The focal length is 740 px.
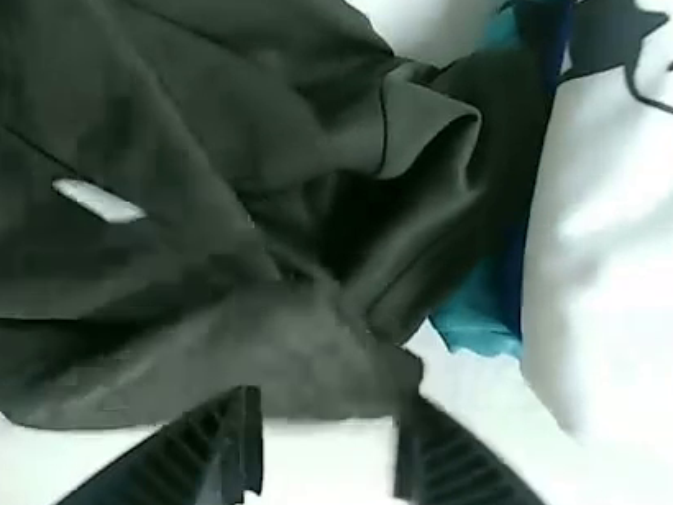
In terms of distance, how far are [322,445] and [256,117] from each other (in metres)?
0.115

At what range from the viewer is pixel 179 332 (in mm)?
224

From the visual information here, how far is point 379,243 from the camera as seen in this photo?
0.226 metres

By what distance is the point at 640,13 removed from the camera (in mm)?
188

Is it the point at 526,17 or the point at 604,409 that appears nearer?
the point at 604,409

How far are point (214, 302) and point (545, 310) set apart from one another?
0.326ft

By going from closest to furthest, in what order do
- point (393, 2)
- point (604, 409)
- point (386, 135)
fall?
point (604, 409) → point (386, 135) → point (393, 2)

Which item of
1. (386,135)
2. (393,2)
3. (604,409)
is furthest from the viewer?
(393,2)

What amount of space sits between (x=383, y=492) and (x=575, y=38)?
159 millimetres

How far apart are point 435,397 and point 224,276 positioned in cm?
8.8

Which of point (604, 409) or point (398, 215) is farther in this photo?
point (398, 215)

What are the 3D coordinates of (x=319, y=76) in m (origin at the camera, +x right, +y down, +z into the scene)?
(-0.006, -0.056, 0.241)

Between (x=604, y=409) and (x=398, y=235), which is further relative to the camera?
(x=398, y=235)

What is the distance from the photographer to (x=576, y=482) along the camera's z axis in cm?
26.9

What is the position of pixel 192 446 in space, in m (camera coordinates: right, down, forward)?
(-0.023, 0.031, 0.115)

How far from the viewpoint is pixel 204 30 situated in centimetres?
23.7

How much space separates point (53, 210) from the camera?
8.74 inches

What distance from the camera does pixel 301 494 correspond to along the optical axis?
25.5 centimetres

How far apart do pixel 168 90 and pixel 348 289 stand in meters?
0.083

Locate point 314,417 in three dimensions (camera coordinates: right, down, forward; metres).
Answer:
(-0.008, 0.056, 0.249)

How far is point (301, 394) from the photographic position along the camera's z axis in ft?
0.772

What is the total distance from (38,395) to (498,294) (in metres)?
0.143

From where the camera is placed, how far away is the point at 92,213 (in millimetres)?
223
